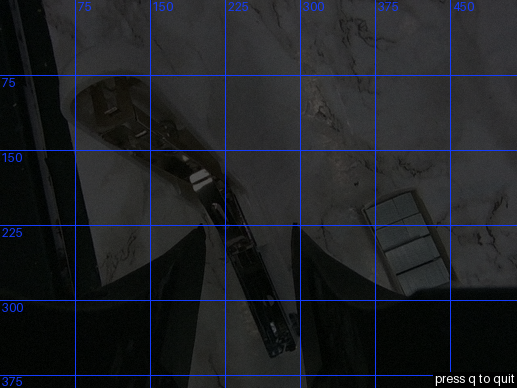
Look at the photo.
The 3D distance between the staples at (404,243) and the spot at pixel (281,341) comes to 8.3 centimeters.
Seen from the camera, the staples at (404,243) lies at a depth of 17.0 centimeters.
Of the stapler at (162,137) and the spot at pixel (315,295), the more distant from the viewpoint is the stapler at (162,137).
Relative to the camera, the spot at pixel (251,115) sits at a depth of 19.7 centimeters.
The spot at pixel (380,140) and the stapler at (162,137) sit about 12.9 centimeters from each other.
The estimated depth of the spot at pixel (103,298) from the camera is 7.2 centimeters.
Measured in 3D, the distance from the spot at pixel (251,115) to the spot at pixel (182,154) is 8.4 centimeters.
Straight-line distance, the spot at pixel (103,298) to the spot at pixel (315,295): 5.2 centimeters.
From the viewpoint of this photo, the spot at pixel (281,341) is 16.4 centimeters away.
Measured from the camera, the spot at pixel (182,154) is 12.4 centimeters away.
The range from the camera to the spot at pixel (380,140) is 18.4 centimeters.
